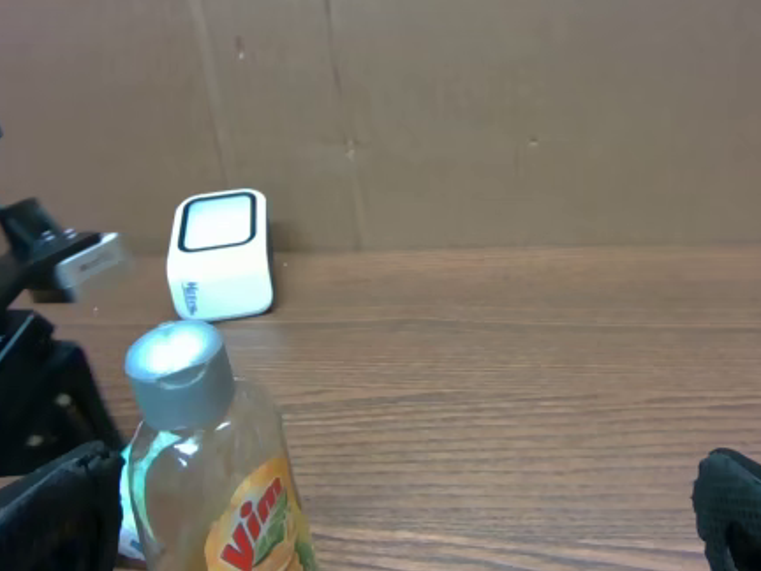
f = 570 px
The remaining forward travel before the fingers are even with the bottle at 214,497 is 6.9 cm.
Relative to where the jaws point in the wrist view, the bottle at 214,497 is 7.9 cm down.
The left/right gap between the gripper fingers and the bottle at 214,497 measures 7.0 cm to the left.
